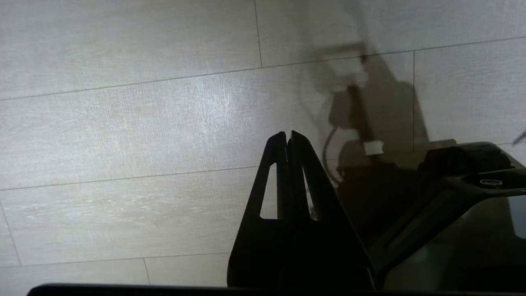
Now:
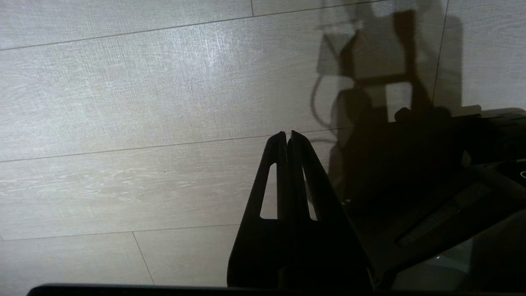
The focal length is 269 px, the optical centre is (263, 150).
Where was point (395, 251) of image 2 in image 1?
[384, 255]
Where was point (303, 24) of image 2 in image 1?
[301, 73]
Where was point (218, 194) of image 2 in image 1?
[227, 220]
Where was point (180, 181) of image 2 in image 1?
[193, 207]
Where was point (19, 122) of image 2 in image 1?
[63, 151]
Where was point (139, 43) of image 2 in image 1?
[170, 88]
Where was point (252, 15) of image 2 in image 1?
[261, 66]
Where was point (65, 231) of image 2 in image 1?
[81, 257]
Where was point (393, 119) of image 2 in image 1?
[381, 151]
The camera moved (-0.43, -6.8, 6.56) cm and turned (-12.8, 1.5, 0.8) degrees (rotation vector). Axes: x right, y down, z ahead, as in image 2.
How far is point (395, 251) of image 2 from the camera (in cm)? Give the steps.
In image 1: (384, 255)
Lens distortion: small
With the camera's turn undone = (384, 255) rotated by (12.8, -1.5, -0.8) degrees = (370, 188)
Shift in y = 188 − 251 = -63 px
Pixels from centre = 188 − 150 = 38 px
Depth = (focal length × move down − pixels from centre × move ahead) ÷ shift = (269 × (-6.8) − 38 × 6.56) ÷ (-63) = (-1829.2 − 249.28) ÷ (-63) = -2078.48 ÷ (-63) = 33.0 cm
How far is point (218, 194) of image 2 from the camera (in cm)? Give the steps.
In image 1: (227, 220)
Lens distortion: small
With the camera's turn undone = (227, 220) rotated by (12.8, -1.5, -0.8) degrees = (222, 159)
Shift in y = 159 − 194 = -35 px
Pixels from centre = 159 − 150 = 9 px
Depth = (focal length × move down − pixels from centre × move ahead) ÷ shift = (269 × (-6.8) − 9 × 6.56) ÷ (-35) = (-1829.2 − 59.04) ÷ (-35) = -1888.24 ÷ (-35) = 53.9 cm
